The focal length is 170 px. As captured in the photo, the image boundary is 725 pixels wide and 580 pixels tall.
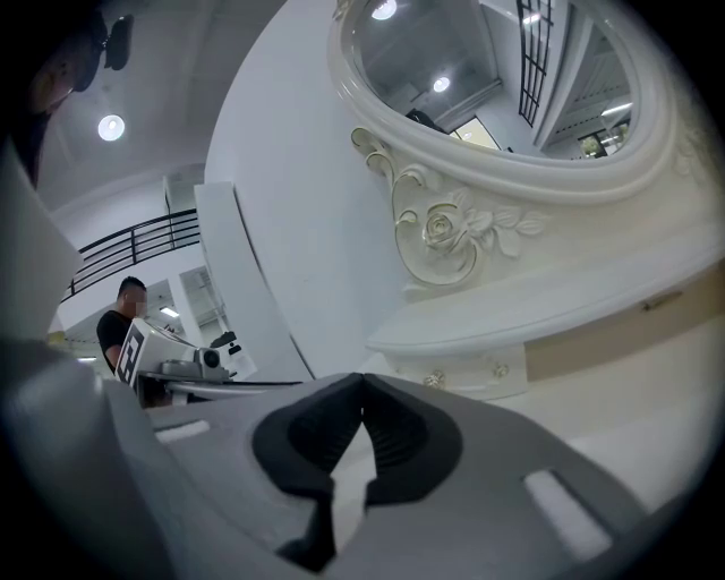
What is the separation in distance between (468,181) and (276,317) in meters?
0.992

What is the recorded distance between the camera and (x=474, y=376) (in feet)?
0.456

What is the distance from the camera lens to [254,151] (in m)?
0.581

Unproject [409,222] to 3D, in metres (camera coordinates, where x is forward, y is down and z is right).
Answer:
(0.252, -0.105, 0.071)

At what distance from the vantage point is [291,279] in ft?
2.212

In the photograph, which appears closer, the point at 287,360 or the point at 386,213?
the point at 386,213

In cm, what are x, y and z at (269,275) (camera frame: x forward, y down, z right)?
(85.1, -7.6, -51.2)

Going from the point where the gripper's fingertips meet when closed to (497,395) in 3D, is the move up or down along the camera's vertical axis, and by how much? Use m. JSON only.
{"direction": "down", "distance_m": 0.054}

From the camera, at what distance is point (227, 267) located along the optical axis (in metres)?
0.779

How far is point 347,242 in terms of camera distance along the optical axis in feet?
1.337

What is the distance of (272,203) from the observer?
0.592 metres

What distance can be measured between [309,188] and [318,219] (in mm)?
94

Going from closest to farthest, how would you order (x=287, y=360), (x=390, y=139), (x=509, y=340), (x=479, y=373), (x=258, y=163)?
(x=509, y=340), (x=479, y=373), (x=390, y=139), (x=258, y=163), (x=287, y=360)

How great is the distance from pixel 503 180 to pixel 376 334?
257mm

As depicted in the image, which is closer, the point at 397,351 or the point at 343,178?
the point at 397,351

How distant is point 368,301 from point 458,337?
0.985ft

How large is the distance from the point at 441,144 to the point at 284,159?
0.528 metres

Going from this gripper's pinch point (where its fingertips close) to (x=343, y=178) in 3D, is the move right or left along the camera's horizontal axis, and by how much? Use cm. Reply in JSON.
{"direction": "left", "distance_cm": 3.9}

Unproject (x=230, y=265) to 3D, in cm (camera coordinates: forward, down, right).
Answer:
(79.3, -13.3, -73.1)

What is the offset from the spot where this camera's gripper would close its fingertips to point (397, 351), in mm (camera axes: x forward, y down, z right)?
(71, 14, 43)

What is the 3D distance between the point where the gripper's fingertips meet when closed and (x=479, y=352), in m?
0.108

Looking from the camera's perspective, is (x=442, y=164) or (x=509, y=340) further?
(x=442, y=164)

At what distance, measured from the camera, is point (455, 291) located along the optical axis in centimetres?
24.4

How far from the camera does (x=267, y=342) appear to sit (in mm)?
828

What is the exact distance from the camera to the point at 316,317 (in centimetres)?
64.0

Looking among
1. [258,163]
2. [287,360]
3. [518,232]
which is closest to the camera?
[518,232]

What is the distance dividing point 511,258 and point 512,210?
62 millimetres
